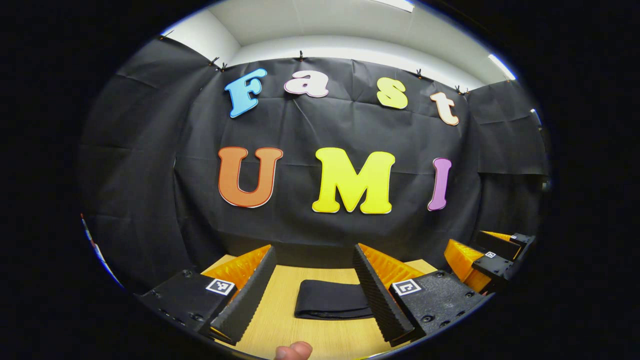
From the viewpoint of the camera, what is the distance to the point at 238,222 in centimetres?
63.3

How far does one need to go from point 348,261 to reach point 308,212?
1.077 ft

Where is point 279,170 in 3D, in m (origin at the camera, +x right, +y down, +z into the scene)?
(-0.159, -0.056, 0.640)

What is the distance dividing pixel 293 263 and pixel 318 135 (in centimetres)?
65.7

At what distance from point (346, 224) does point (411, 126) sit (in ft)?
1.96

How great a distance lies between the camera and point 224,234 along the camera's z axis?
2.079 ft

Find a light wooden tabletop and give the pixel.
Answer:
[280,325]

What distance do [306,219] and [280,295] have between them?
36.8cm

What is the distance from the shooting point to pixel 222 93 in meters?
0.60

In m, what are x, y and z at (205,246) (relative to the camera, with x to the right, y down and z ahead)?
(-0.614, 0.397, 0.641)

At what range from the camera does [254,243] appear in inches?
24.95

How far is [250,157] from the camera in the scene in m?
0.63

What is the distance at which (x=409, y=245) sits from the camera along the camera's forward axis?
638mm

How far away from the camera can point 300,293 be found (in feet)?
1.48

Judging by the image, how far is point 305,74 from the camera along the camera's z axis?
620 millimetres
